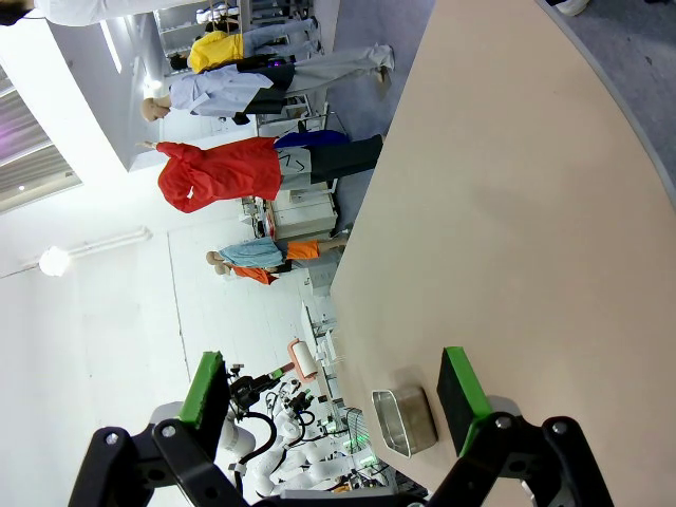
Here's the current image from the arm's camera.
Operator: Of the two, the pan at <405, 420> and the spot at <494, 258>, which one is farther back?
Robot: The pan at <405, 420>.
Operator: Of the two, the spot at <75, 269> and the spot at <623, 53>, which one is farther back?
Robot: The spot at <75, 269>.
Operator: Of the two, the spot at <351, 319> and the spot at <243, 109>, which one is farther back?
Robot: The spot at <243, 109>.
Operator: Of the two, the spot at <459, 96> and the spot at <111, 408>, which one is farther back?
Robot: The spot at <111, 408>.
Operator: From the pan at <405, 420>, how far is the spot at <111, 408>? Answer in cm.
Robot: Roughly 470.8 centimetres.
